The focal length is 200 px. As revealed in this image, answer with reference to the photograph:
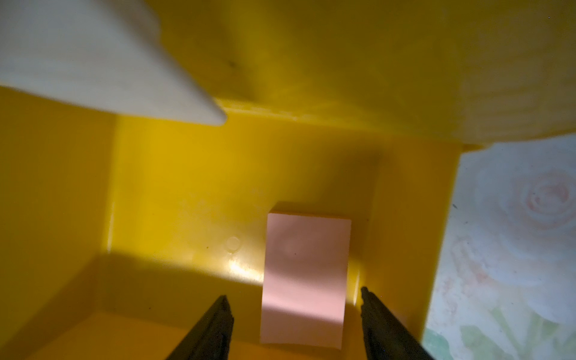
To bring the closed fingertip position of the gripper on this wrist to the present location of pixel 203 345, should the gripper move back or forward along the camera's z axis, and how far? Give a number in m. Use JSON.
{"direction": "back", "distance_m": 0.029}

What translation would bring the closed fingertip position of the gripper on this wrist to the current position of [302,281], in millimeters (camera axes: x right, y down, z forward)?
(6, -2, 16)

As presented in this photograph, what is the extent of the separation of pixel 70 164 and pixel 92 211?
0.031 m

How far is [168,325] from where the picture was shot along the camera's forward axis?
5.60 inches

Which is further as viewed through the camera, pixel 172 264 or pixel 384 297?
pixel 172 264

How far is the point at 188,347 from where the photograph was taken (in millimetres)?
64

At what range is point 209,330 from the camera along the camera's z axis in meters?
0.072

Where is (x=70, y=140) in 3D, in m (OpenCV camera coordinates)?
(-0.122, -0.024, 0.112)

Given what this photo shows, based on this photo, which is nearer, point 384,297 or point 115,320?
point 384,297

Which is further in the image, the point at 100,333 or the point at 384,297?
the point at 100,333

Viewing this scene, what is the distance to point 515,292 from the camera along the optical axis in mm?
135

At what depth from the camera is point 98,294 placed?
0.141 meters

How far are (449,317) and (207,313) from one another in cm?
15.7

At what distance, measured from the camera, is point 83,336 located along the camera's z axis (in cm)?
12.6

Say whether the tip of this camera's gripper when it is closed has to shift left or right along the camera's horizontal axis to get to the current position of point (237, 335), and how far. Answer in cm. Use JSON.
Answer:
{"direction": "left", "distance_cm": 3.7}

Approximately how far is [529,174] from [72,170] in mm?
285

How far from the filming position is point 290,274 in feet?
0.365

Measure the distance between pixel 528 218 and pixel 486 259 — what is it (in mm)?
37

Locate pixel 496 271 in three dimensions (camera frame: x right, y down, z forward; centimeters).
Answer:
(13.9, 5.3, 13.6)

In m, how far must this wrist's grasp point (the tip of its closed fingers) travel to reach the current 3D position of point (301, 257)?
0.022

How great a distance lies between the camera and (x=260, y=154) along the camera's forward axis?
0.135 meters

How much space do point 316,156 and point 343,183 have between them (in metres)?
0.024

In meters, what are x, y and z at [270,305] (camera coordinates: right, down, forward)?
(-0.011, 0.062, 0.112)

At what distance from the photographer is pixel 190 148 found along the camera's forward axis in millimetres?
136

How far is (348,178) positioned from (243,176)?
70 mm
